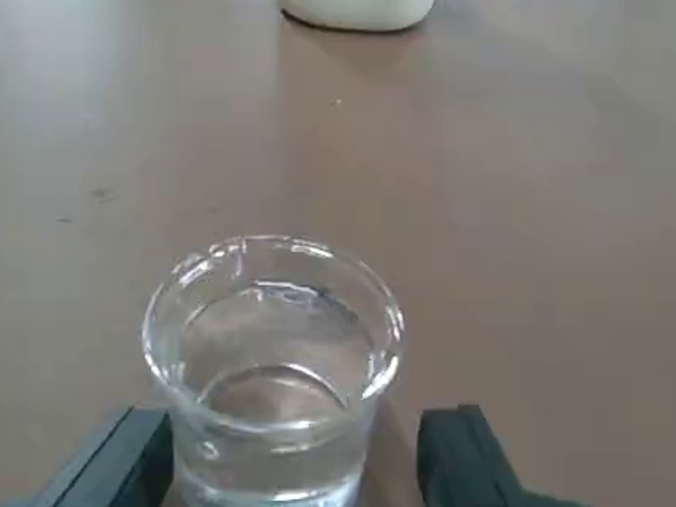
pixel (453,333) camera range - 9 inches
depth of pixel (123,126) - 13 inches
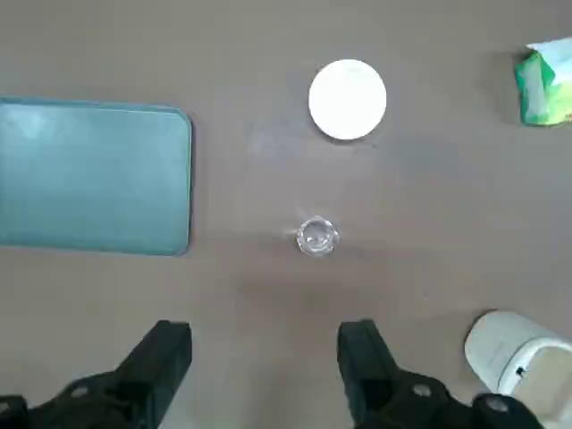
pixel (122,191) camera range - 23 inches
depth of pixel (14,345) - 25 inches
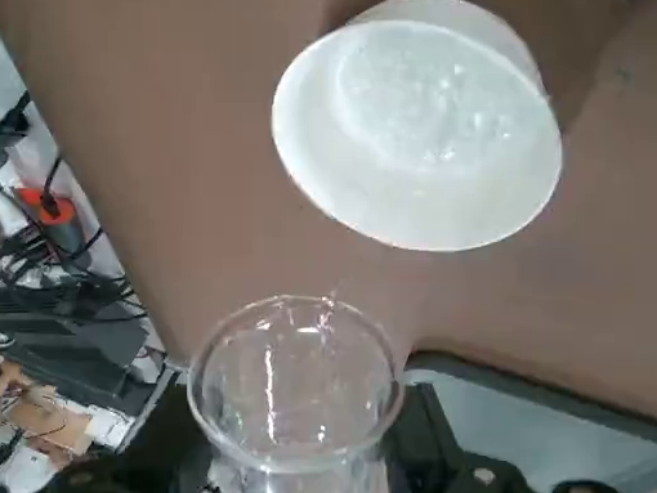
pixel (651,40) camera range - 7 inches
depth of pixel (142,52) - 11 inches
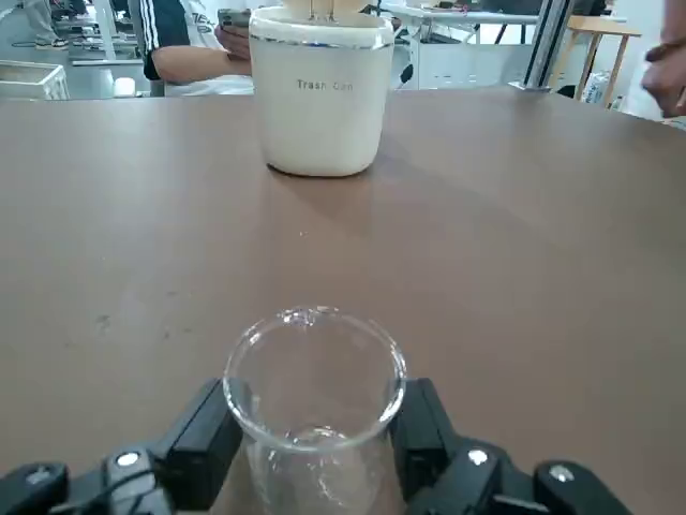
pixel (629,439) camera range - 8 inches
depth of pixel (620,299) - 11 inches
